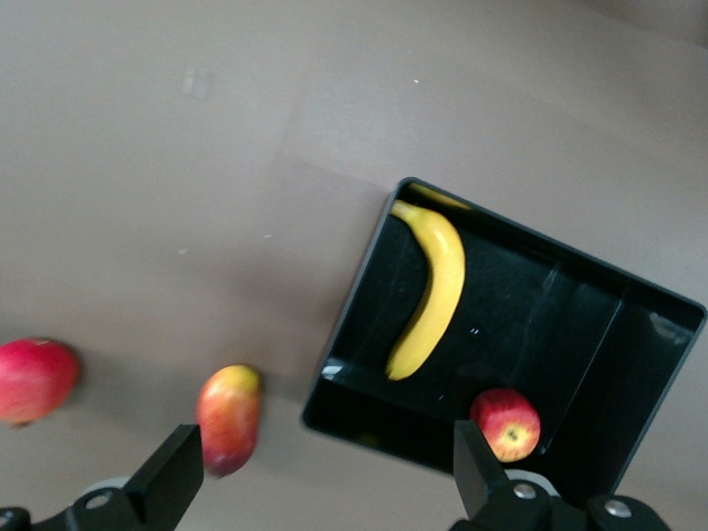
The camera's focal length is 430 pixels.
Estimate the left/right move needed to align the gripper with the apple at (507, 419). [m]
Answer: right: 0.164
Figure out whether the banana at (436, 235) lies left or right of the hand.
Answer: right
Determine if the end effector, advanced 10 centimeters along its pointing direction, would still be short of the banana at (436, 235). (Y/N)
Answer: Y
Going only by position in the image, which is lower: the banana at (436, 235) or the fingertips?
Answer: the fingertips
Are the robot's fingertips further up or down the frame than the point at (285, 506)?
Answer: up
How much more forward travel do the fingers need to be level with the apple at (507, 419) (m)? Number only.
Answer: 0.267
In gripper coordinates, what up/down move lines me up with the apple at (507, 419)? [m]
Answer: down: 0.116
